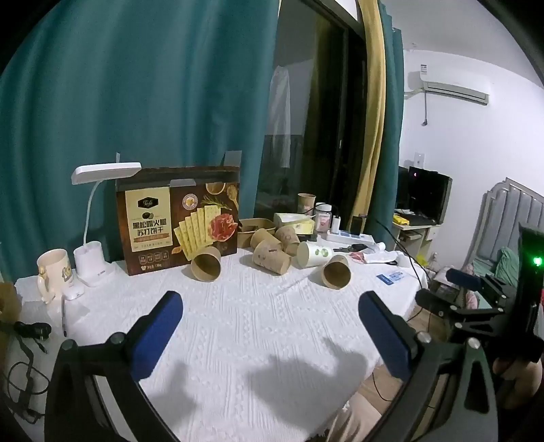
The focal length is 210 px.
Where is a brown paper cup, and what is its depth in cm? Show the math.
Location: (206, 260)
Opposite edges: (190, 264), (220, 264)
Size in pixels = 220 - 190 = 30 px
True size: about 7.5 cm
Distance = focal length * true size / size in pixels = 210 * 7.5 / 30 = 52.5 cm
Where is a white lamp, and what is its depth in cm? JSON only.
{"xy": [93, 269], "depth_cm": 38.0}
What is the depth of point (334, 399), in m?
0.217
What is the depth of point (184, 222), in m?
0.496
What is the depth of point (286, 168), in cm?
147.0
